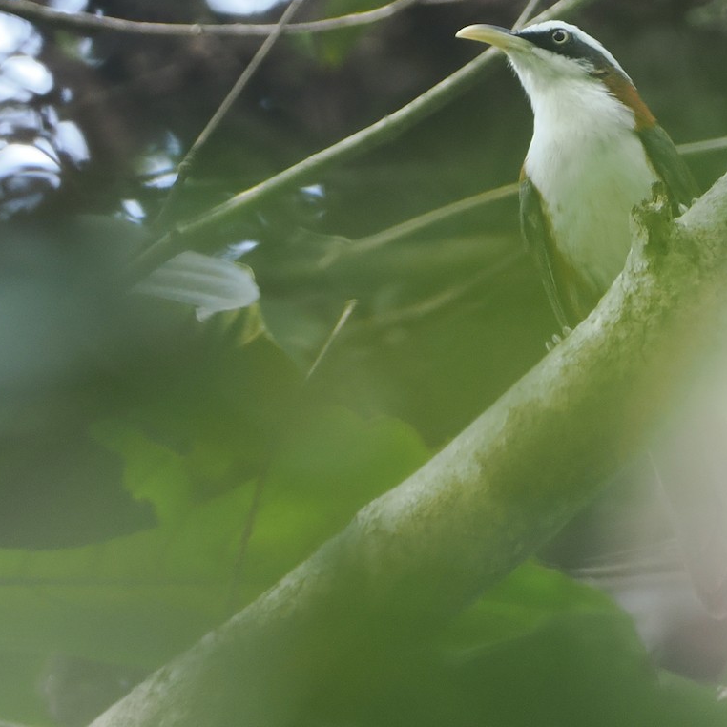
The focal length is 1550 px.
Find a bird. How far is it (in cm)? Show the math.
Location: (592, 221)
Endpoints: (543, 24), (716, 606)
Span in the image = √((716 − 543)² + (606 − 24)²) = 607 px
True span ≈ 20.0 cm
Depth = focal length × true span / span in the image = 1550 × 20.0 / 607 = 51.1 cm
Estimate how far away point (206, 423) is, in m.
0.354
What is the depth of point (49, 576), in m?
0.358
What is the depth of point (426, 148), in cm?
53.1
